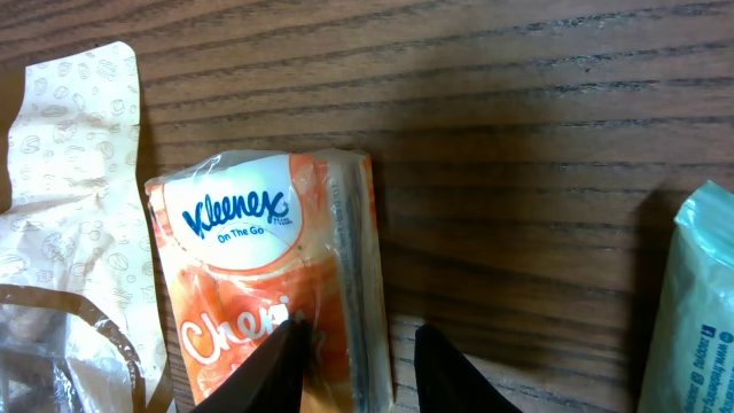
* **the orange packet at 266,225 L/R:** left
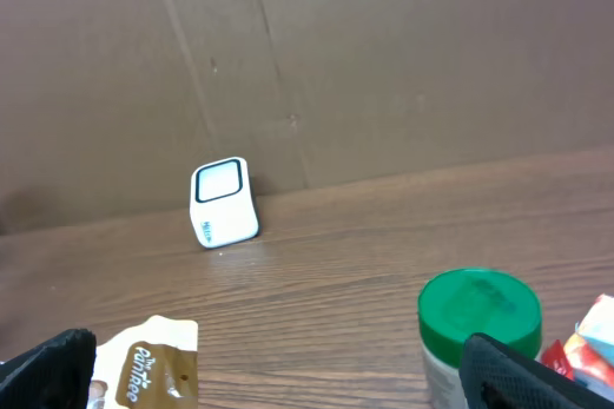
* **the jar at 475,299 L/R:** right
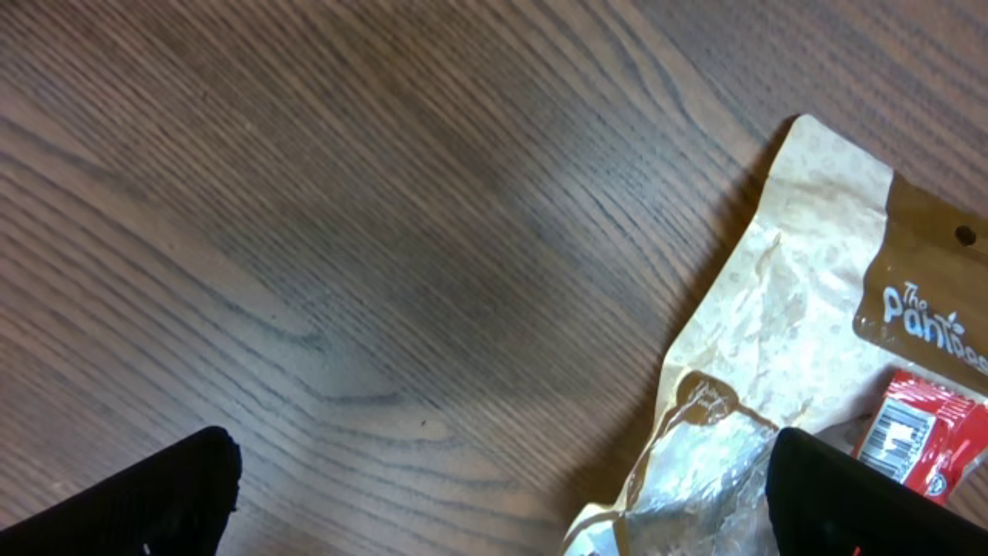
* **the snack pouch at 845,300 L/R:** right
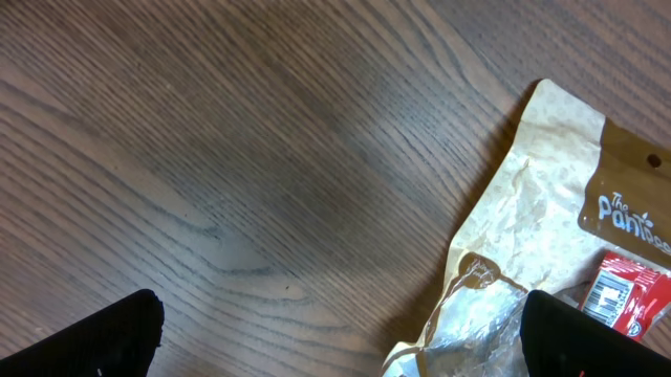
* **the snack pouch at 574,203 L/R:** right
